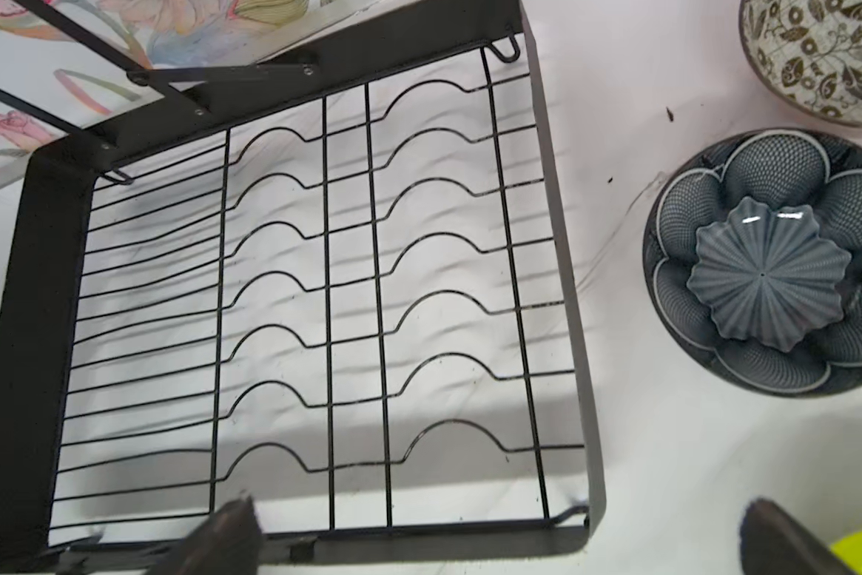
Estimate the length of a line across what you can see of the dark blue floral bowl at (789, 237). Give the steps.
Physical size ≈ 11.3 cm
Edges: (792, 129), (792, 396)
Apparent size = 396 − 129 = 267 px
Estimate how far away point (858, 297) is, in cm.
22.9
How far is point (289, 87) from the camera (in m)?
0.360
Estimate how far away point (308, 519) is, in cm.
32.0
